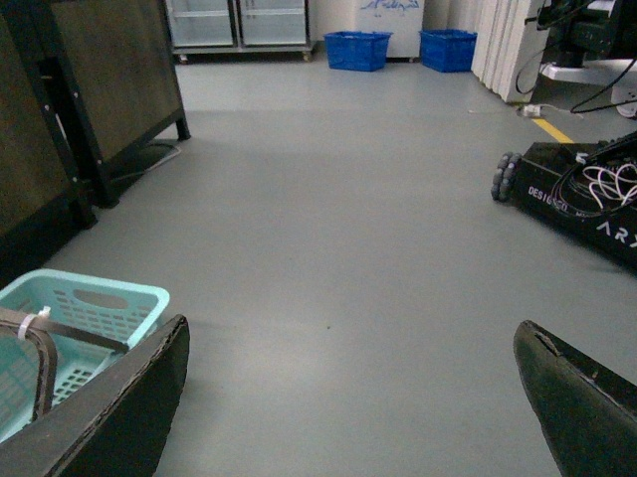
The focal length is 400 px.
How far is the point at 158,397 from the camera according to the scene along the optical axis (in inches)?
3.23

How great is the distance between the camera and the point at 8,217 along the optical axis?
89.7cm

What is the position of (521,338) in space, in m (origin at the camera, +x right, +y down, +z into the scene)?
(0.049, 0.023, 0.096)

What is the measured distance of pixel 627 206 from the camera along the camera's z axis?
0.908 m

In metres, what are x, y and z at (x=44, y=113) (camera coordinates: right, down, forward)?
(-0.703, -0.333, 1.006)

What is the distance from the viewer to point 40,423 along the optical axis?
0.064 m

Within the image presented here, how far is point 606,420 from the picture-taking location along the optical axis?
2.79 inches

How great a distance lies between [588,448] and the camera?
7.5 centimetres

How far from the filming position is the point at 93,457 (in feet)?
0.208

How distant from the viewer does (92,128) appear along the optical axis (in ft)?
3.812

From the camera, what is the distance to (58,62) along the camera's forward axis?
1.032m

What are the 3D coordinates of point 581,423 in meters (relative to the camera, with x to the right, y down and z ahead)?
(0.052, 0.035, 0.077)
